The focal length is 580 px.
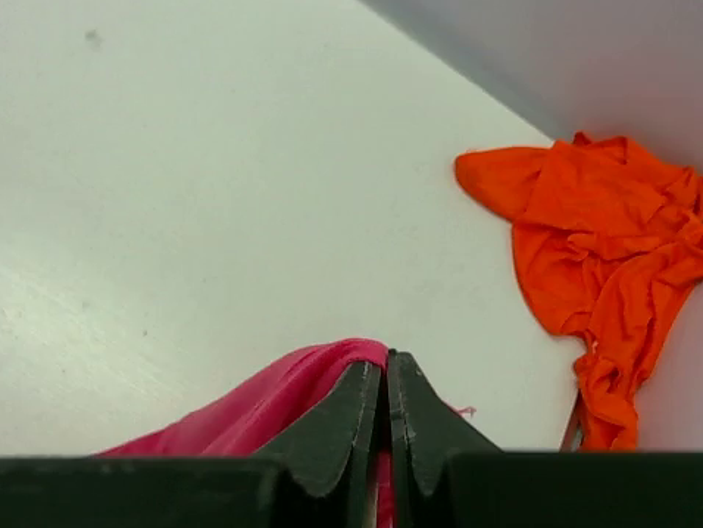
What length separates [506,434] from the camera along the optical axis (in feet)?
1.85

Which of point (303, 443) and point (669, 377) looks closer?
point (303, 443)

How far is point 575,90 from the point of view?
702 millimetres

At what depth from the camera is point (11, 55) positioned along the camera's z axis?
551mm

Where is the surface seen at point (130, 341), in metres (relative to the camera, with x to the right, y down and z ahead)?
(-0.183, 0.065, 0.489)

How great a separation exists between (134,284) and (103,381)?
0.281 feet

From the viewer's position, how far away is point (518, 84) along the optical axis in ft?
2.40

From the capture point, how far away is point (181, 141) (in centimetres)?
57.2

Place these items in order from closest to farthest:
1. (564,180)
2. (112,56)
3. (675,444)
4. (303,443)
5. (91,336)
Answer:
1. (303,443)
2. (91,336)
3. (675,444)
4. (112,56)
5. (564,180)

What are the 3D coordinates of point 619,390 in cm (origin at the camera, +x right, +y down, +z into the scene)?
(28.4, 13.4, 59.2)

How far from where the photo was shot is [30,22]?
0.57 metres

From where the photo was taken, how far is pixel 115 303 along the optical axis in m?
0.50

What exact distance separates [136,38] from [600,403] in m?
0.60

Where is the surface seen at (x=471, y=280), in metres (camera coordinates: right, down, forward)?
(0.130, 0.018, 0.619)

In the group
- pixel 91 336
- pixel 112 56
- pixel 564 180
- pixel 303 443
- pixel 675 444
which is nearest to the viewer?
pixel 303 443

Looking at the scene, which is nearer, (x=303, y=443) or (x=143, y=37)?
(x=303, y=443)

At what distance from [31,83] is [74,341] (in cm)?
24.9

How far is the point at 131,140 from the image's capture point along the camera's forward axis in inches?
21.91

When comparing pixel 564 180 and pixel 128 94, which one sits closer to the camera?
pixel 128 94

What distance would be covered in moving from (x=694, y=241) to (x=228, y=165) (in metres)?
0.53

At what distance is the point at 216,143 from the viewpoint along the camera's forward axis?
584mm

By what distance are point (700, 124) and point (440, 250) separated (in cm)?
34.7

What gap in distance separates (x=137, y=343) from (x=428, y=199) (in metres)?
0.33
